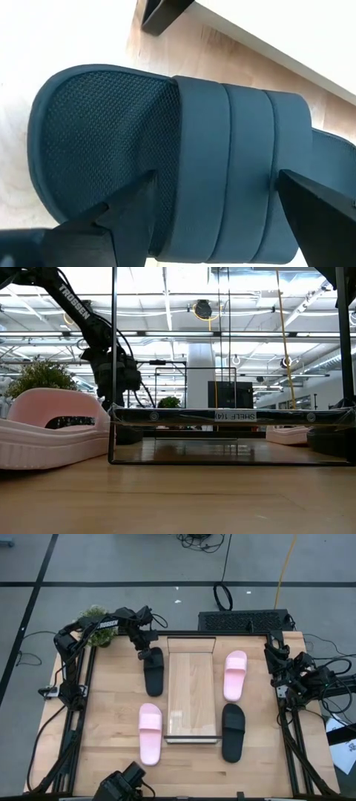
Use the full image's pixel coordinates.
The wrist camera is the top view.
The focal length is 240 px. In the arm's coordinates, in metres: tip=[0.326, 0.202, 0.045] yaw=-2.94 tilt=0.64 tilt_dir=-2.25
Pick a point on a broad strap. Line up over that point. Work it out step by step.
Broad strap: at (233, 171)
Spot straight below the gripper: (219, 178)
Gap right in the image: about -0.004 m
Gap up in the image: about 0.005 m
Image right, in the arm's axes = (cos(yaw), sin(yaw)) = (cos(-2.94), sin(-2.94)) = (-0.980, -0.200)
Image up, in the arm's axes = (-sin(yaw), cos(yaw)) = (0.200, -0.980)
Move = gap right * image right + gap up * image up = -0.004 * (-0.980, -0.200) + 0.005 * (0.200, -0.980) = (0.005, -0.004) m
Goal = tip + move = (0.326, 0.202) + (0.005, -0.004) = (0.331, 0.198) m
Length of the move = sqrt(0.005^2 + (-0.004)^2) = 0.006 m
Lined up already (within 0.02 m)? 0.006 < 0.02, so yes
